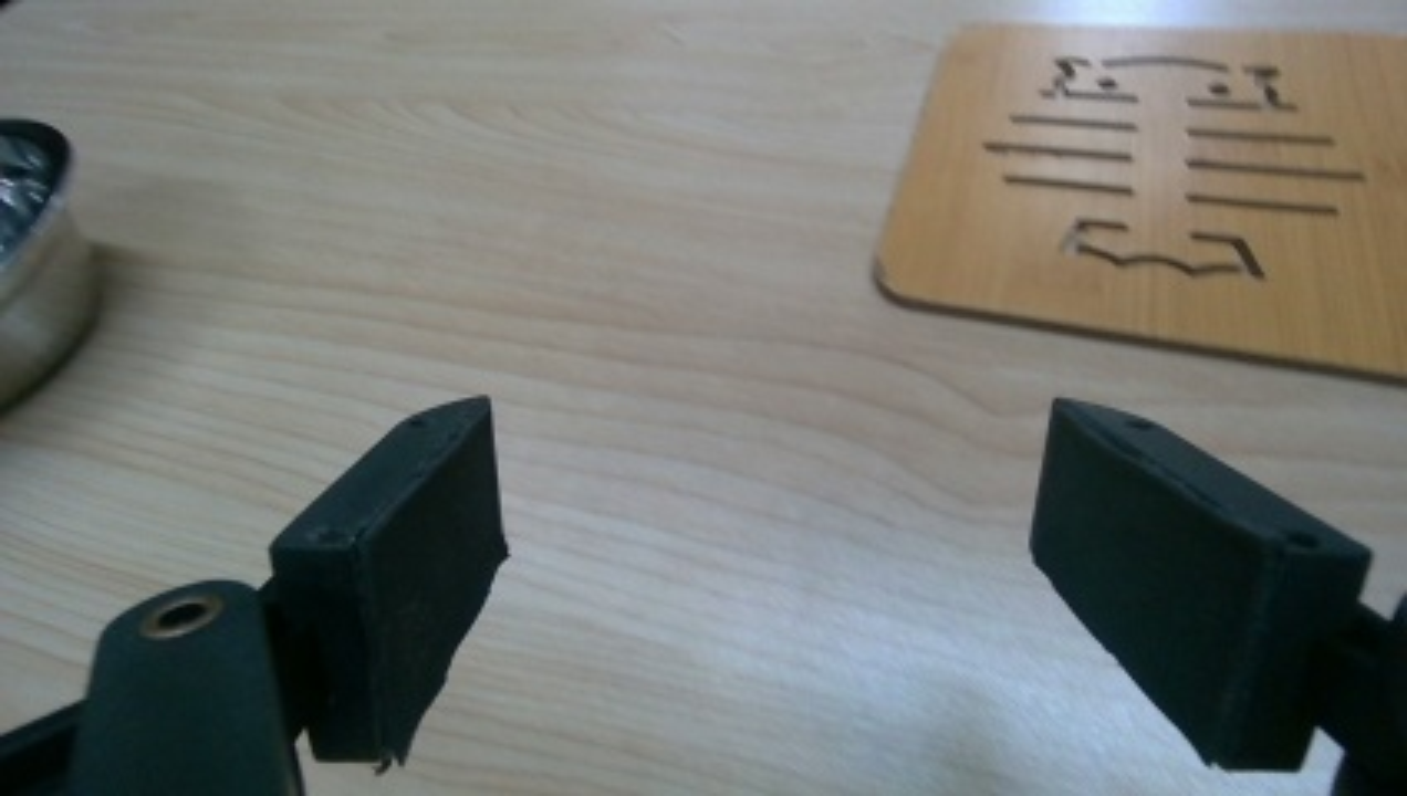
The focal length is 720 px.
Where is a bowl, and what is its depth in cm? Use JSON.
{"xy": [34, 263], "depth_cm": 20.7}
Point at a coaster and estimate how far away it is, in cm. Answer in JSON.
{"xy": [1163, 184], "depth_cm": 20.4}
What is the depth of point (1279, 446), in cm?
15.7
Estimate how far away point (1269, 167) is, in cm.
20.1
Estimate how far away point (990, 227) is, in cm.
20.4
